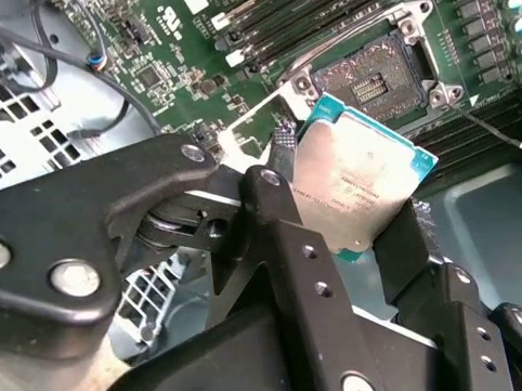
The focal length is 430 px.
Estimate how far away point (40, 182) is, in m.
0.072
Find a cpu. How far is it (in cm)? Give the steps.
Pixel: (356, 191)
Opposite edges: (296, 151), (398, 211)
Size in the image = √((398 − 296)² + (211 − 151)²) = 118 px
True size ≈ 4.1 cm
Distance = focal length × true size ÷ size in the image = 430 × 4.1 ÷ 118 = 14.9 cm
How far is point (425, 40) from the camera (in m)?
0.250
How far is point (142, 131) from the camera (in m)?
0.307
